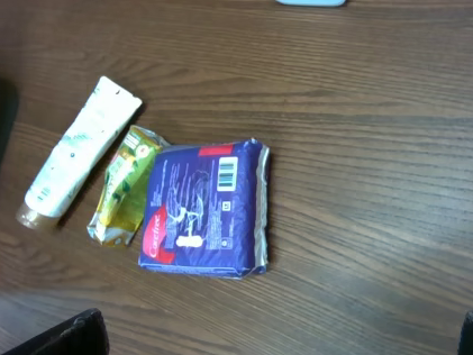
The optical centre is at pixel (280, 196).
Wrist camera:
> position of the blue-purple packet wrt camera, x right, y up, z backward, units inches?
(-2.8, -0.5, -13.5)
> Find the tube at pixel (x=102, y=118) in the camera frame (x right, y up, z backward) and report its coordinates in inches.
(-8.7, 3.8, -17.7)
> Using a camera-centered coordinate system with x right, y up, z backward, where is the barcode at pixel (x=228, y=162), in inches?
(-1.9, 1.2, -13.5)
